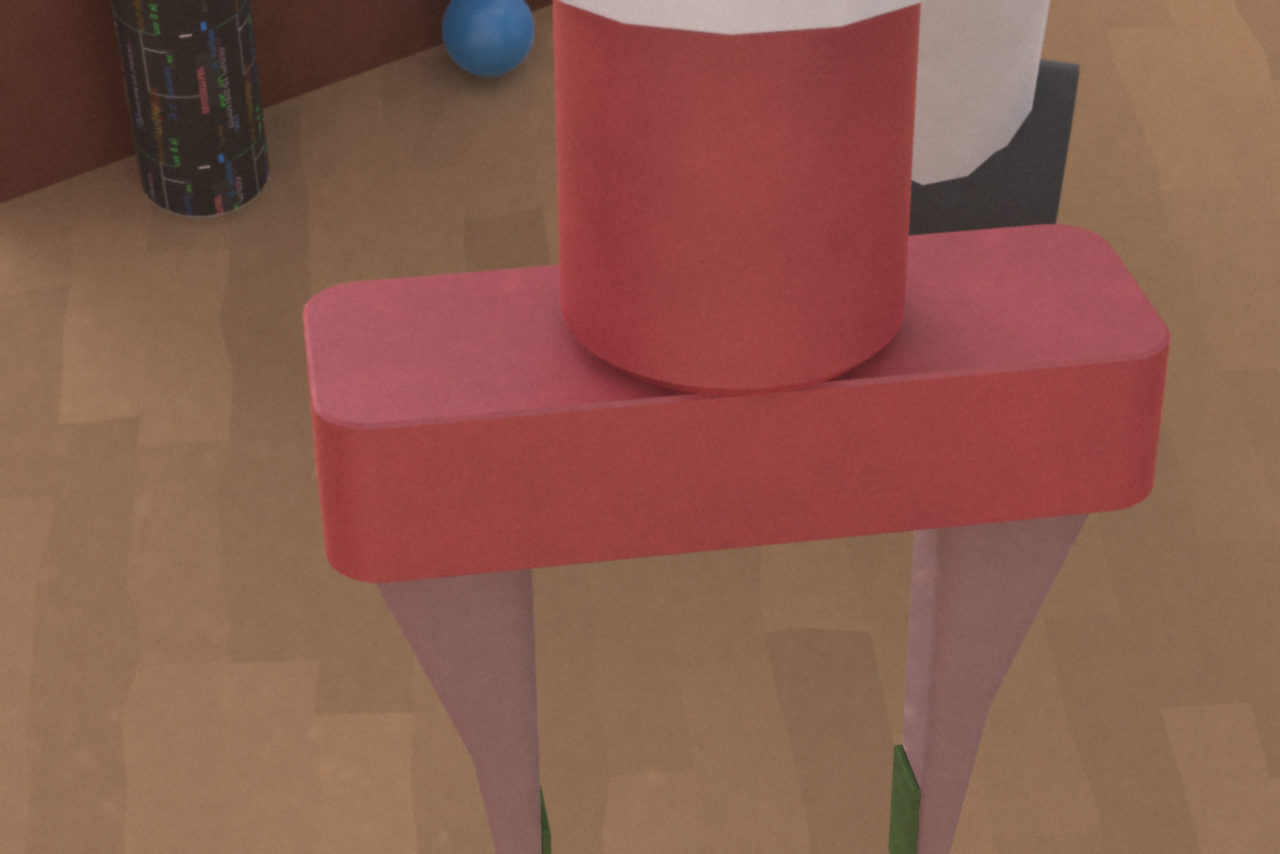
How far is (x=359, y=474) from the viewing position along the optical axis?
40.0 cm

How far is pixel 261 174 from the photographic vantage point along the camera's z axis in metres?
1.066

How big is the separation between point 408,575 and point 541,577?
0.530 m

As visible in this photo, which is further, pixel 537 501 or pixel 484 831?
pixel 484 831

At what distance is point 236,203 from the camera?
41.78 inches

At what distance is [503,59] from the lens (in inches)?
43.67

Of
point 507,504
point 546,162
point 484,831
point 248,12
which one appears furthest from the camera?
point 546,162

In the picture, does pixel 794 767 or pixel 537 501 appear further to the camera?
pixel 794 767

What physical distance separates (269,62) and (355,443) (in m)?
0.728

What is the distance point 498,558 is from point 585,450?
0.023 m

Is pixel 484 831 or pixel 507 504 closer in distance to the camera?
pixel 507 504

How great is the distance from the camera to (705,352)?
1.294 feet

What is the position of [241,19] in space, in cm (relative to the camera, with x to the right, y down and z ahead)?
(-15.4, -15.8, 100.6)

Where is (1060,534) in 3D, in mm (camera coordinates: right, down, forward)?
(72, 18, 442)

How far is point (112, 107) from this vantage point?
106.9 cm

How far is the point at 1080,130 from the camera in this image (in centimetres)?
111.3

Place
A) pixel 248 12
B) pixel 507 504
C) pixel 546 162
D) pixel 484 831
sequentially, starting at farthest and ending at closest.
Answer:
1. pixel 546 162
2. pixel 248 12
3. pixel 484 831
4. pixel 507 504

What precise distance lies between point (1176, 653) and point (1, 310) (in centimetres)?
47.3

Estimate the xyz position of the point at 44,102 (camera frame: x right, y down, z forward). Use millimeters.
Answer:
(-240, -131, 1048)

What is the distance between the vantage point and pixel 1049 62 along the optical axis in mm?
943

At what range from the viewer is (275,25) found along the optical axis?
42.79 inches

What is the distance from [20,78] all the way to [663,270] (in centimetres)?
70.1

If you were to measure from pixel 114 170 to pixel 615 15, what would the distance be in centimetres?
75.5
